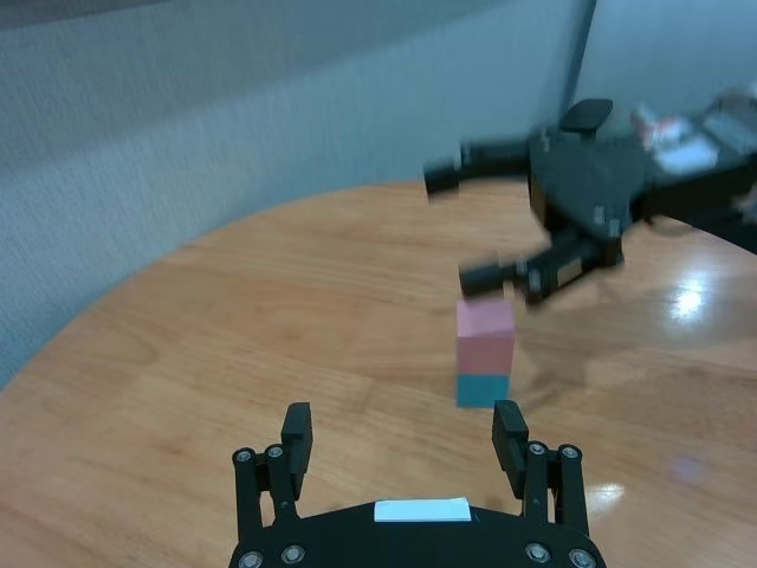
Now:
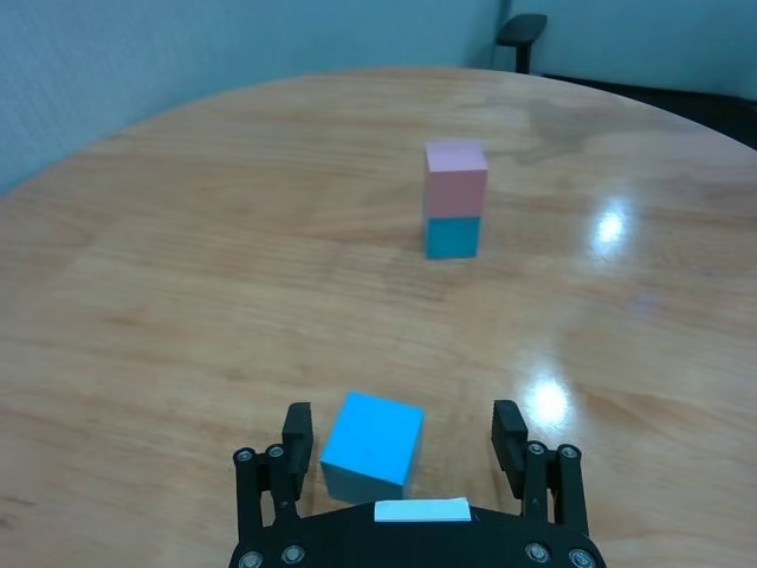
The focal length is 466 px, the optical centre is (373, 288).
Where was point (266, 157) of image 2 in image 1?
[318, 278]
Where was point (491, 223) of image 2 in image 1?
[526, 368]
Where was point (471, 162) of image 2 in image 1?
[499, 328]
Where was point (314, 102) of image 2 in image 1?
[368, 217]
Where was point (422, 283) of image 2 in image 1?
[450, 435]
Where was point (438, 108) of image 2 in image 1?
[485, 229]
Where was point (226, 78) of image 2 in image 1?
[292, 187]
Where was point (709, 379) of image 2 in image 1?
out of view
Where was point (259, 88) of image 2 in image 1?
[320, 199]
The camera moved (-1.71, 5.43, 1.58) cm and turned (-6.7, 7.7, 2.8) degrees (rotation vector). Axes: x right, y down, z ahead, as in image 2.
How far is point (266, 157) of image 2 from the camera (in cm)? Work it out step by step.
Match in image 1: (318, 278)
Lens distortion: small
Corrected for the turn = (318, 278) rotated by (6.7, -7.7, -2.8) degrees = (250, 226)
Parallax in y = 226 - 157 = 69 px
Pixels from centre = 226 - 288 = -62 px
Depth = (focal length × move down - pixels from centre × move ahead) / parallax = (466 × 5.43 - (-62) × 1.58) / 69 = (2530.38 - (-97.96)) / 69 = 2628.34 / 69 = 38.1 cm
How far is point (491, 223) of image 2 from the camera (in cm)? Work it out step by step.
Match in image 1: (526, 368)
Lens distortion: small
Corrected for the turn = (526, 368) rotated by (6.7, -7.7, -2.8) degrees = (460, 305)
Parallax in y = 305 - 223 = 82 px
Pixels from centre = 305 - 288 = 17 px
Depth = (focal length × move down - pixels from centre × move ahead) / parallax = (466 × 5.43 - 17 × 1.58) / 82 = (2530.38 - 26.86) / 82 = 2503.52 / 82 = 30.5 cm
